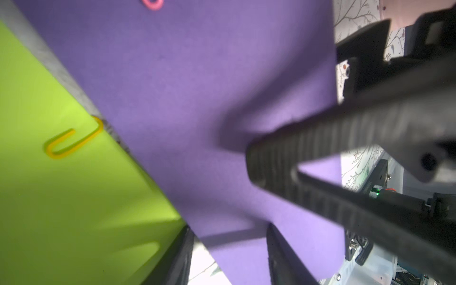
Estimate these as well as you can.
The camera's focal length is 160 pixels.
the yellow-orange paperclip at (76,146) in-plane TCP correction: Left 61 millimeters, then up 58 millimeters
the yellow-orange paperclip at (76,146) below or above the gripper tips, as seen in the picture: Above
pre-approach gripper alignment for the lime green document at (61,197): Left 67 millimeters, then up 41 millimeters
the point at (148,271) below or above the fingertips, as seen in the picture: Below
